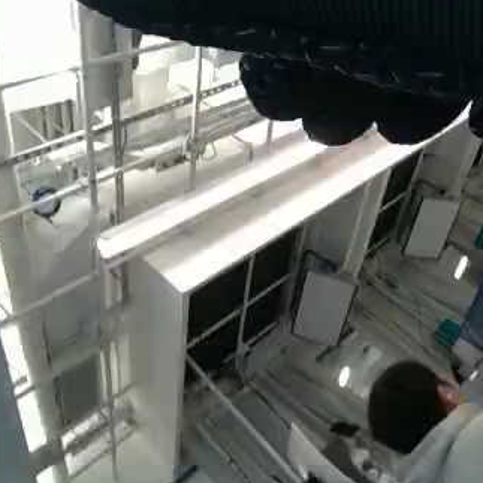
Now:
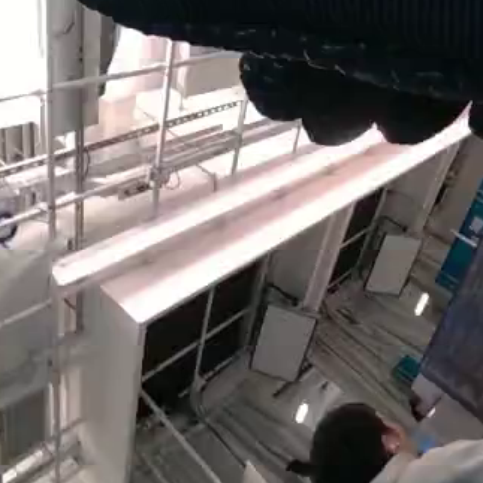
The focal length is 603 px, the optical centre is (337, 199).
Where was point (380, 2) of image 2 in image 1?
on the gripper
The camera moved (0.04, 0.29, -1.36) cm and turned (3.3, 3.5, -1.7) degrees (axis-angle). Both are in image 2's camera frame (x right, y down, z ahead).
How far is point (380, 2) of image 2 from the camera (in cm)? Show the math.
Same point in image 1: it moves with the camera, so can't triangulate
Estimated depth: about 6.4 cm
